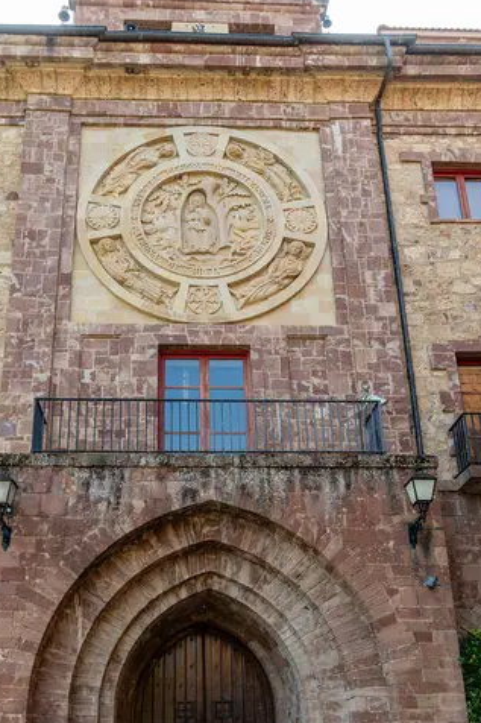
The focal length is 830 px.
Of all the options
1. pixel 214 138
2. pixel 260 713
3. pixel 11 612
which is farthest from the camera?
pixel 214 138

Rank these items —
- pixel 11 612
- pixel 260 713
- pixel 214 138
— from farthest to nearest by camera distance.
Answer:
pixel 214 138
pixel 260 713
pixel 11 612

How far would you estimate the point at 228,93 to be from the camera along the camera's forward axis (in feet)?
50.7

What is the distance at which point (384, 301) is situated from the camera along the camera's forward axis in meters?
13.9

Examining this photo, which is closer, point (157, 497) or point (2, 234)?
point (157, 497)

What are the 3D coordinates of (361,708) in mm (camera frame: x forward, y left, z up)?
(10723, -1572, -4491)

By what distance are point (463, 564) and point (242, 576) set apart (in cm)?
332

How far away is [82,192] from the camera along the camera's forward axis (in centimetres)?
1452

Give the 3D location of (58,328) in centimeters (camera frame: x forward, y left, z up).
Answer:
(1332, 293, 52)

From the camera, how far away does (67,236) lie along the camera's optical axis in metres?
14.1

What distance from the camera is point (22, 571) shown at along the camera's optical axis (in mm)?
10762

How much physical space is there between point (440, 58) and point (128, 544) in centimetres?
1066

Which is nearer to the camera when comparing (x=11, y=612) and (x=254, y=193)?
(x=11, y=612)

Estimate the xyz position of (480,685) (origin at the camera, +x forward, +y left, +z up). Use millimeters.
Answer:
(10964, -3170, -4284)

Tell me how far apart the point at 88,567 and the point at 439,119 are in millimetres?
10448

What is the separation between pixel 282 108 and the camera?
15.5 m

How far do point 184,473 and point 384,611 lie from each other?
3.23 m

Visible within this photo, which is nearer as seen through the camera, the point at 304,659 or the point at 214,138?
the point at 304,659

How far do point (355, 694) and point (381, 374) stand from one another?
487 cm

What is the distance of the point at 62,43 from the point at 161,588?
32.0ft

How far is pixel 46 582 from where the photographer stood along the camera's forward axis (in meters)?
10.7

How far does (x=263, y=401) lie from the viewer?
12.4m

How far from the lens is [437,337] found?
13820 mm
